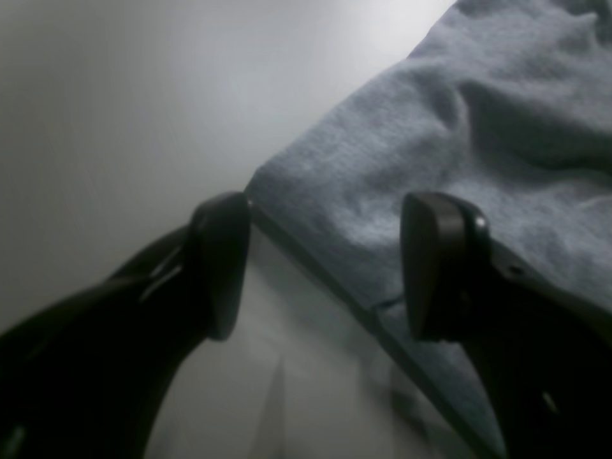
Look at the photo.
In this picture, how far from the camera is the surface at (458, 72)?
Roughly 17.2 centimetres from the viewpoint.
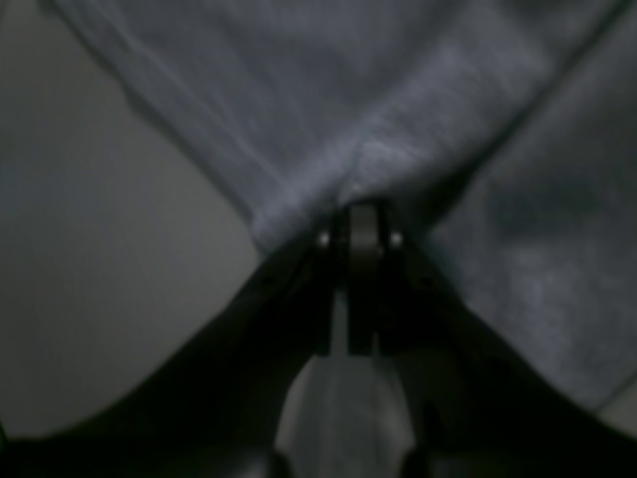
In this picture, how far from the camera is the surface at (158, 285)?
Roughly 22.9 centimetres from the viewpoint.
